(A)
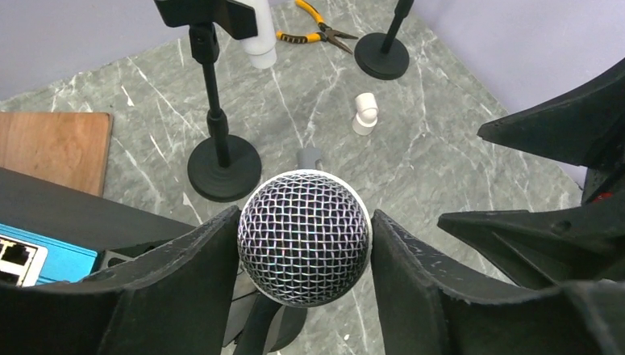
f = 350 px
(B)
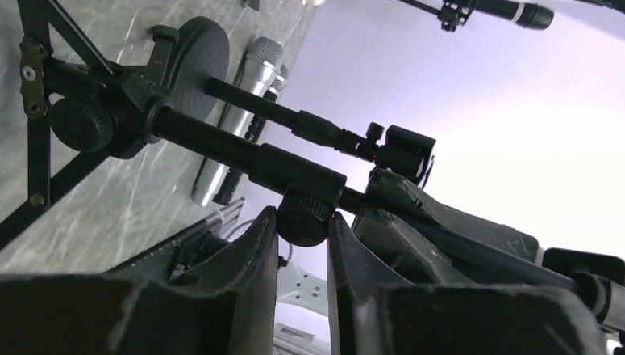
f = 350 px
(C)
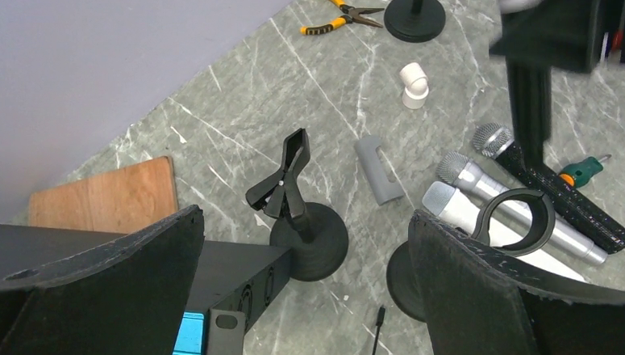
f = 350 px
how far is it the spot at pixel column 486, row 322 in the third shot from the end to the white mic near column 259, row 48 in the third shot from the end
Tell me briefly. 28.1 centimeters or so.
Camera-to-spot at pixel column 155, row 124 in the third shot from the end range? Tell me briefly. I'd say 55.6 centimeters.
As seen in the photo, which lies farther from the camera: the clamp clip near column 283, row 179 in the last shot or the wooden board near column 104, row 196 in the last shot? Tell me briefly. That would be the wooden board.
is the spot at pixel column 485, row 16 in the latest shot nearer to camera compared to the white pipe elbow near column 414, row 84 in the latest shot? No
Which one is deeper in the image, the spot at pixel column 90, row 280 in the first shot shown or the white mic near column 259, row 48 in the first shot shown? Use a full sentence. The white mic near column 259, row 48 in the first shot shown is the more distant one.
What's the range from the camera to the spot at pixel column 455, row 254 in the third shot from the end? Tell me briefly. 54.3 centimeters or so.
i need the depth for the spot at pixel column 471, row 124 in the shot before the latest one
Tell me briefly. 83.7 centimeters.
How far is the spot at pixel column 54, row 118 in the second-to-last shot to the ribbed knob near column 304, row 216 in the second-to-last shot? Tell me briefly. Approximately 10.5 centimeters.
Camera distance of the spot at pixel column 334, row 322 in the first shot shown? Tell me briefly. 47.7 centimeters from the camera.
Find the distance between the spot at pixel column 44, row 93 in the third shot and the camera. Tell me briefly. About 46.9 centimeters.
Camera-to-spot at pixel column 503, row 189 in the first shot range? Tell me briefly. Depth: 60.6 centimeters.
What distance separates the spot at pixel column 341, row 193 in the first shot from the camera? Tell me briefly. Maybe 13.3 centimeters.
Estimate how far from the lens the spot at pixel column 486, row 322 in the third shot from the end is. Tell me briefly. Close to 4.8 centimeters.
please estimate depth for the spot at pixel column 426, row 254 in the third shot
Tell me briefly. I'd estimate 12.4 centimeters.
